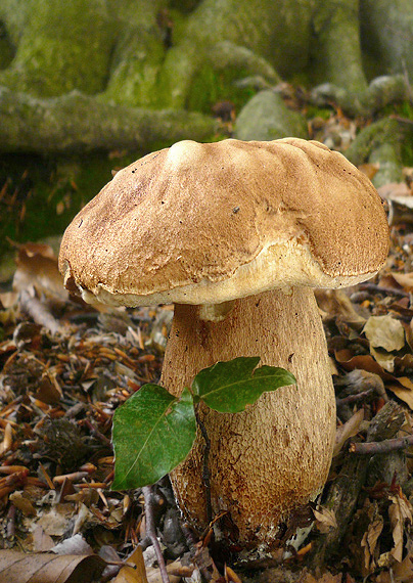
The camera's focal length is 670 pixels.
nearer the camera, the mushroom stem seen at (269, 429) or the moss-covered rock seen at (269, 120): The mushroom stem
pixel (116, 135) or the mushroom cap seen at (225, 224) nearer camera: The mushroom cap seen at (225, 224)
Euclidean distance pixel (116, 135) to the moss-covered rock seen at (269, 120): 15.4 centimetres
depth at the small green plant: 22.8 centimetres
foreground pick, pixel (78, 64) vs pixel (273, 177): Pixel (273, 177)
